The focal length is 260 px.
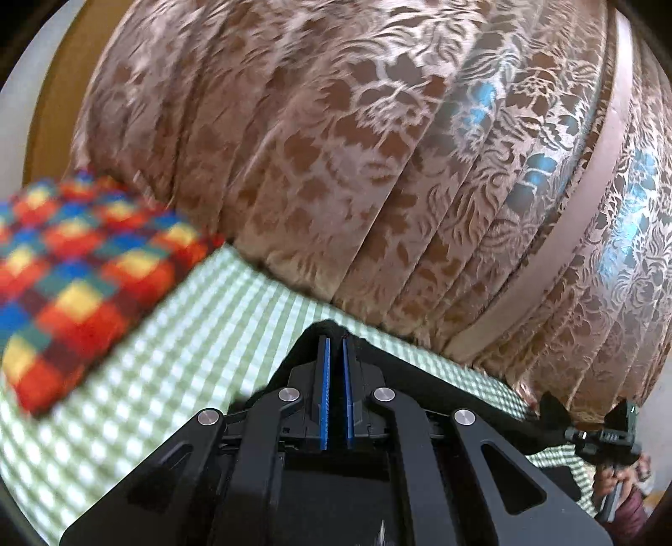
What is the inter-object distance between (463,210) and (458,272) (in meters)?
0.112

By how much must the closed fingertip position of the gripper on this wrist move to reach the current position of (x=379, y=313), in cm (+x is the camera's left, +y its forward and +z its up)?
(-8.8, 38.8, -3.2)

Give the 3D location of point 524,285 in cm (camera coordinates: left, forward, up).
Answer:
(-39.2, 43.6, -1.0)

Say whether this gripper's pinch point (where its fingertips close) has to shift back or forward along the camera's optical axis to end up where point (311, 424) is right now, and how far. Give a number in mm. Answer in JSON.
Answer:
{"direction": "back", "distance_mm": 64}

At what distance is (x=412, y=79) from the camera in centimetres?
29.4

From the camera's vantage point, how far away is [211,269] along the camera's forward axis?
0.410 metres

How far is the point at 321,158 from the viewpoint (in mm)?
361

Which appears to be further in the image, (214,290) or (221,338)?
(214,290)

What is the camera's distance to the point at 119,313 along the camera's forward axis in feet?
0.672

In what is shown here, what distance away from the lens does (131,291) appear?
228 millimetres

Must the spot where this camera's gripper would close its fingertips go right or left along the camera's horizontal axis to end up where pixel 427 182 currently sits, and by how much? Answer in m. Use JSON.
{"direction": "right", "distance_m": 0.146}

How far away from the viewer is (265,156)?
1.234 ft

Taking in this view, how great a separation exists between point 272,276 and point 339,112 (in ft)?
1.064

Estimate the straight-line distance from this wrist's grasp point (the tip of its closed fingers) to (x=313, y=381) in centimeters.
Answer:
4.4

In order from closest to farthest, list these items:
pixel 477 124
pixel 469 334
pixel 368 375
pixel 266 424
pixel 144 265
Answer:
pixel 266 424 → pixel 368 375 → pixel 144 265 → pixel 477 124 → pixel 469 334

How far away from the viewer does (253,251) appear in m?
0.469

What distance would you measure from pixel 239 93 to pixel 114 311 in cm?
37.2

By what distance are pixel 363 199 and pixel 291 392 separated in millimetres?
357

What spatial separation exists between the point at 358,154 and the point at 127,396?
0.428 m

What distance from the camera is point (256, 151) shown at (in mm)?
378

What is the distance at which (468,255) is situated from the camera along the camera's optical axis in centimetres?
41.2

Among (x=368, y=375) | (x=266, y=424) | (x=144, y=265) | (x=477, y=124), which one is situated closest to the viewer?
(x=266, y=424)

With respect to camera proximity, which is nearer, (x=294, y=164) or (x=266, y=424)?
(x=266, y=424)

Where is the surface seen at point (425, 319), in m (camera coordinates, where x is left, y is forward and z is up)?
(-0.184, 0.512, -0.080)

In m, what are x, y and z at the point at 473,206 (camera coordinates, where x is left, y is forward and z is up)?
(-0.232, 0.381, 0.126)

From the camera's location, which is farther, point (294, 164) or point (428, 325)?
point (428, 325)

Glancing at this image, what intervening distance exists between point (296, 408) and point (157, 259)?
31.8cm
